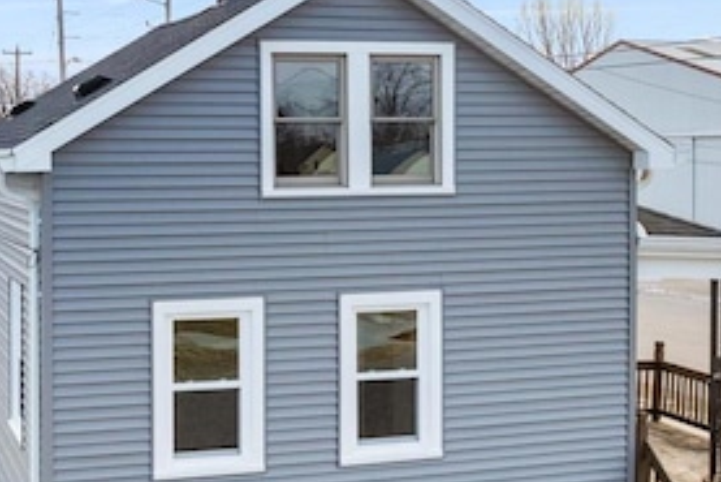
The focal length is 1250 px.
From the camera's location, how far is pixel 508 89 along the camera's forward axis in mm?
10811

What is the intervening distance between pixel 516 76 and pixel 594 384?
277cm

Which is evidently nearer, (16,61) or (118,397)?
(118,397)

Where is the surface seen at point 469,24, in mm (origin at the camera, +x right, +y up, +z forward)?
(888, 1753, 10459)

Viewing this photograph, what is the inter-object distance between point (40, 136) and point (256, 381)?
8.33ft

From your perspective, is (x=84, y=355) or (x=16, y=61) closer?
(x=84, y=355)

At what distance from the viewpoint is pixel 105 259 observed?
9.57 metres

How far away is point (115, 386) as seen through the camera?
9564 mm

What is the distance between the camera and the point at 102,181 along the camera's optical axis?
31.5 ft

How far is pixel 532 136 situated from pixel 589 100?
56 centimetres

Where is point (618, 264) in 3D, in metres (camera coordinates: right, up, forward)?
(2.27, -0.22, 11.15)

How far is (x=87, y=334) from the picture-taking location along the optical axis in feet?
31.1

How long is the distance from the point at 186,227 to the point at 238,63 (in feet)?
4.54

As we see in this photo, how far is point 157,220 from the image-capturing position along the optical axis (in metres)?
9.74

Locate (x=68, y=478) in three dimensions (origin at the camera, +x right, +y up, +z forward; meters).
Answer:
(-2.24, -1.82, 9.40)

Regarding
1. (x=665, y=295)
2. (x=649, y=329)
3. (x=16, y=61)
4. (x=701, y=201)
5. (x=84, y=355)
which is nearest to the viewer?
(x=84, y=355)

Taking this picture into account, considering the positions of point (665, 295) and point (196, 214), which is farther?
point (665, 295)

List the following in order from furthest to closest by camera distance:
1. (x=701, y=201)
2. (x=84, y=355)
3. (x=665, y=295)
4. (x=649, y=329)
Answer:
(x=701, y=201), (x=665, y=295), (x=649, y=329), (x=84, y=355)

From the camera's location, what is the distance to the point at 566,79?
10.5 metres

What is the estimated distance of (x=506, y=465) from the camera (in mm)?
10697

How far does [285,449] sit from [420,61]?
3.45 metres

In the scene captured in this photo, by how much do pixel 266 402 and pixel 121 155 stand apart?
2261 mm

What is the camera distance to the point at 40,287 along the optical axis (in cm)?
942
